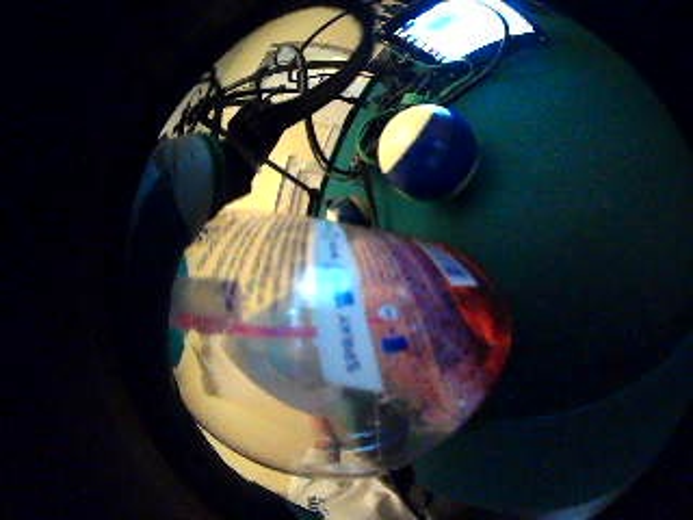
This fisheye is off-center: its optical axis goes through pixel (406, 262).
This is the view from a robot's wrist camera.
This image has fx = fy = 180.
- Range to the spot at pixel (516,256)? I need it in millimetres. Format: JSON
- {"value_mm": 83}
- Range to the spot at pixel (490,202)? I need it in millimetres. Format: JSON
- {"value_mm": 97}
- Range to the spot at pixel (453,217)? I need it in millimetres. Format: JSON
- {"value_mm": 121}
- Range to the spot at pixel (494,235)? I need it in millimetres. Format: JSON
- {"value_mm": 95}
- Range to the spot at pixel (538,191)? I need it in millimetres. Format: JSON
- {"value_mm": 71}
